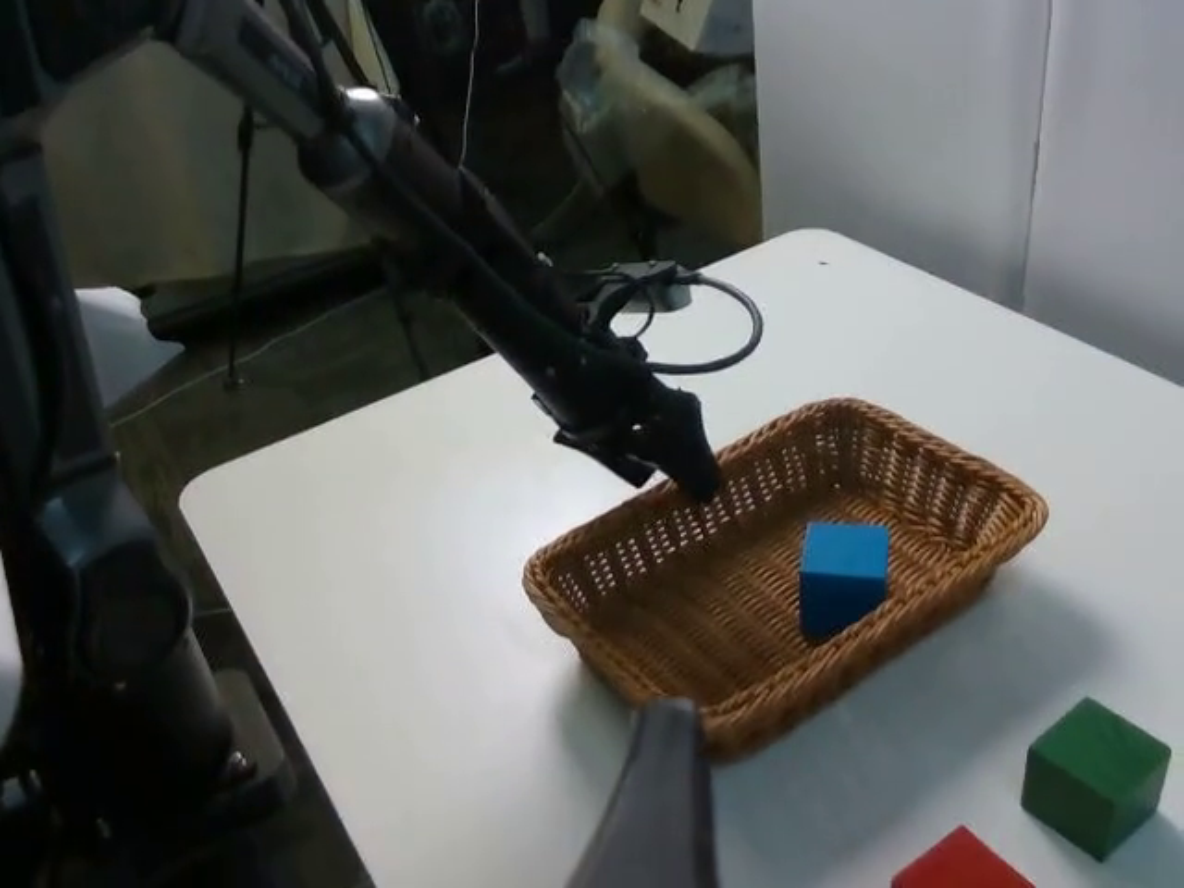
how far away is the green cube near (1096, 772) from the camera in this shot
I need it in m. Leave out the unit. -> 0.564
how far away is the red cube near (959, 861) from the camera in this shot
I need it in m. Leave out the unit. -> 0.533
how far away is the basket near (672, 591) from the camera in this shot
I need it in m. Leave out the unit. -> 0.765
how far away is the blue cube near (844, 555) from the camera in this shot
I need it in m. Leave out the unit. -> 0.690
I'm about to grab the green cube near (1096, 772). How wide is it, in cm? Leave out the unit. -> 7.1
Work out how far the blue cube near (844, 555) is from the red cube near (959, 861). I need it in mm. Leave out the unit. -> 206
